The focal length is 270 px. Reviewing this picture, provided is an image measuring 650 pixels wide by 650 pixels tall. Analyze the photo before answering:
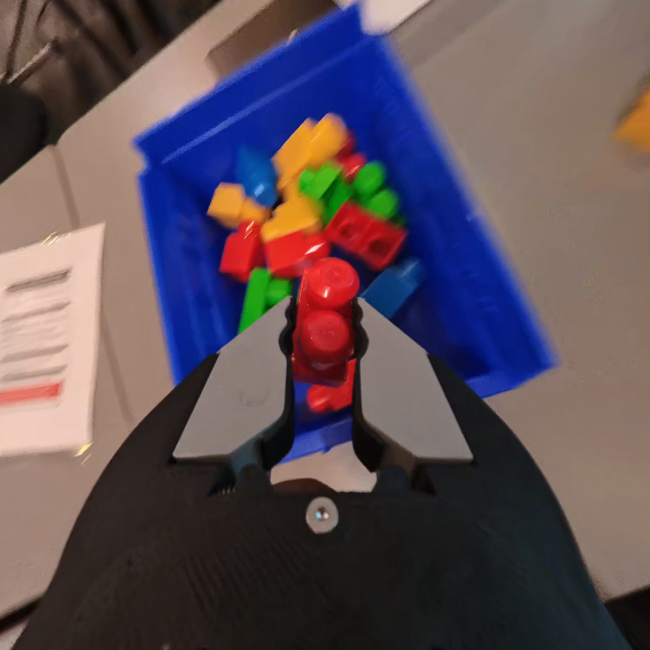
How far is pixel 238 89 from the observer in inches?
8.83

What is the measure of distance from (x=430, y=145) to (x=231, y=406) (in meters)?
0.195

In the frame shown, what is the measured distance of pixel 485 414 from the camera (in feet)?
0.240

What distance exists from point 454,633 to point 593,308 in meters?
0.275

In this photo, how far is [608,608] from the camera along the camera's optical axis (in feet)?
0.660

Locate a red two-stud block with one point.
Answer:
[325, 325]

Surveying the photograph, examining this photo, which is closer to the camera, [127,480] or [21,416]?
[127,480]

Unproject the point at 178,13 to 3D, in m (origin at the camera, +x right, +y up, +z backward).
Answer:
(-0.852, 1.812, -1.587)

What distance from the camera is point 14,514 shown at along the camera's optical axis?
32.8 cm

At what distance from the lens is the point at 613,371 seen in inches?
8.28

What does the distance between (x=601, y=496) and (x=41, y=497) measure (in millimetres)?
557

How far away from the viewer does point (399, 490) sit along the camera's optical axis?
0.185ft

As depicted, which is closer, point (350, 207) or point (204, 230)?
point (350, 207)

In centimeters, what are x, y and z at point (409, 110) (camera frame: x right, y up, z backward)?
(5.7, 14.5, -18.5)

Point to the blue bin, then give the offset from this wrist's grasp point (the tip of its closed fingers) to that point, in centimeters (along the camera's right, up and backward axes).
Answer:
(457, 263), offset (9.3, 2.8, -3.9)

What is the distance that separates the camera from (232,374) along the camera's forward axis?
8.6 cm

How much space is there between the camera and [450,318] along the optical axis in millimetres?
231

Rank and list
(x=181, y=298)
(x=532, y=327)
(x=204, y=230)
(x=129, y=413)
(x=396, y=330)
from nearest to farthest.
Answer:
(x=396, y=330) → (x=532, y=327) → (x=181, y=298) → (x=204, y=230) → (x=129, y=413)

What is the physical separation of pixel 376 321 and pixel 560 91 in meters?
0.321
